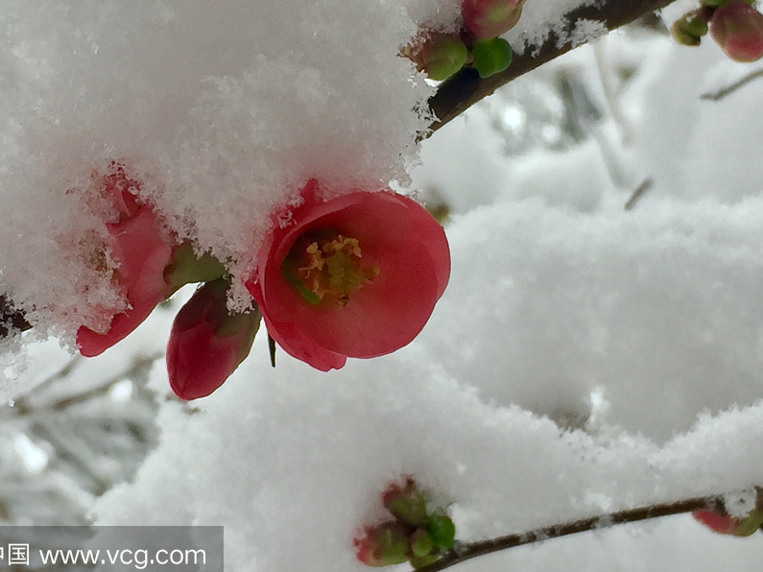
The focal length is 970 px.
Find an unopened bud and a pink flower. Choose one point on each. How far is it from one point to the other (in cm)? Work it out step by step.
Unopened bud: at (207, 342), depth ≈ 15.4 cm
Pink flower: at (348, 276), depth ≈ 14.2 cm
Offset across the image ≈ 2.5 cm
Depth offset = 15.4 - 14.2 = 1.2 cm
Distance = √(offset across the image² + depth offset²) = √(2.5² + 1.2²) = 2.8 cm
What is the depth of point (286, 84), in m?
0.131
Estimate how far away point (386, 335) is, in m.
0.140
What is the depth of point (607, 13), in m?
0.207
